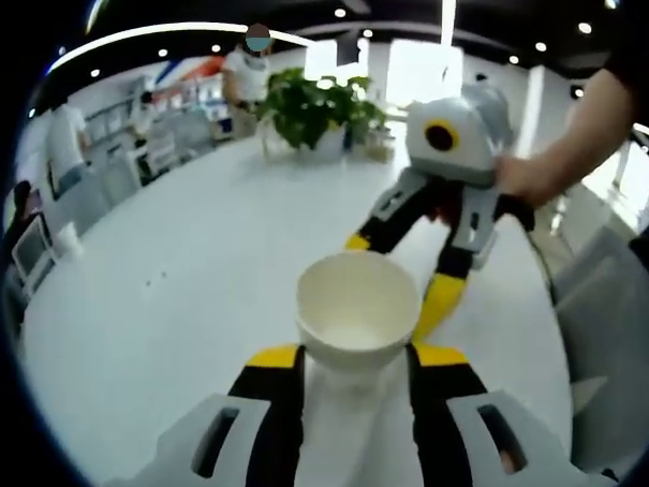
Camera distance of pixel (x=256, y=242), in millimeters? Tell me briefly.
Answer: The camera is 351mm from pixel (x=256, y=242).
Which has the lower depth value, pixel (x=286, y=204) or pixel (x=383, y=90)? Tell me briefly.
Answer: Pixel (x=286, y=204).
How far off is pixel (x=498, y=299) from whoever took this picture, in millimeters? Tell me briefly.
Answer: Its depth is about 235mm.
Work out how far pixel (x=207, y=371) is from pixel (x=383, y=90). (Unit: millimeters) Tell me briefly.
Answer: ~5373mm
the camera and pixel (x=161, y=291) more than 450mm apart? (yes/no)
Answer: no
